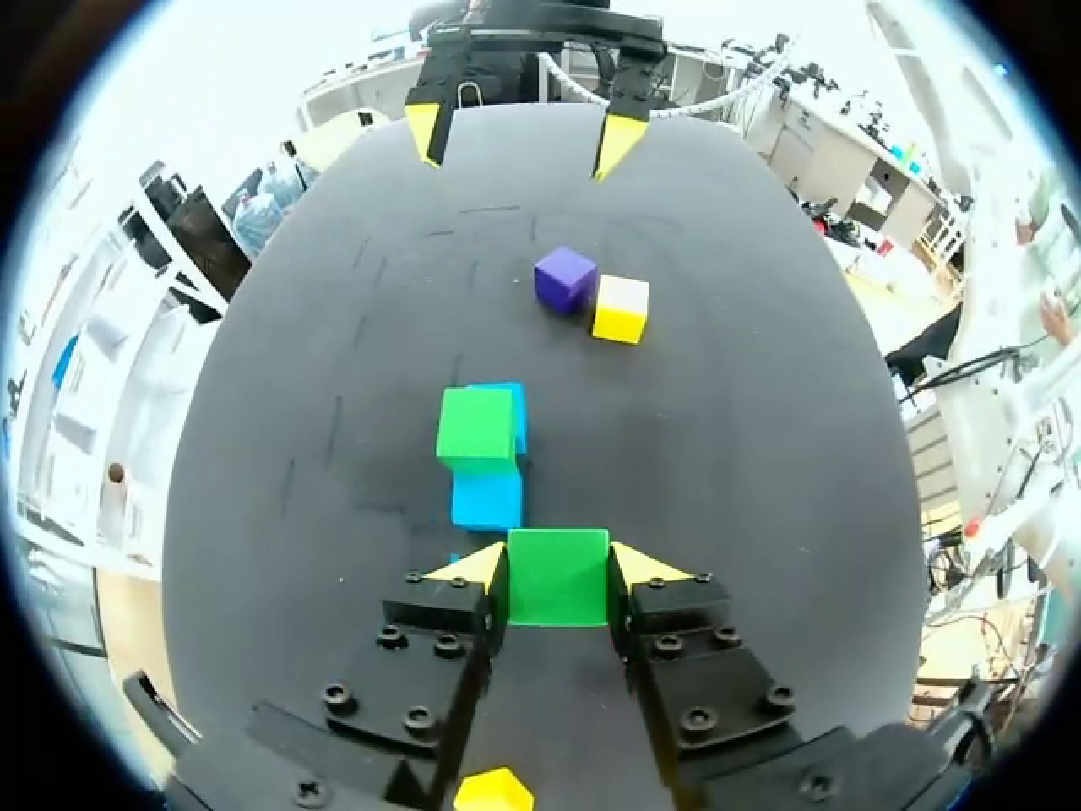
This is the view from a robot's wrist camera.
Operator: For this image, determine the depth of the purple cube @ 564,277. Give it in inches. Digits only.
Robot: 8.4
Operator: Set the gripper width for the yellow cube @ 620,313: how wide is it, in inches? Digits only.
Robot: 1.2
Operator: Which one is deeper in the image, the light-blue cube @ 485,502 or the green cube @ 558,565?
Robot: light-blue cube
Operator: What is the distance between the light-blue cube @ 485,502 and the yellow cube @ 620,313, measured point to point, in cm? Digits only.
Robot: 13.2
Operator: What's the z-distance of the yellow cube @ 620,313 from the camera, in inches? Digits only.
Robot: 8.1
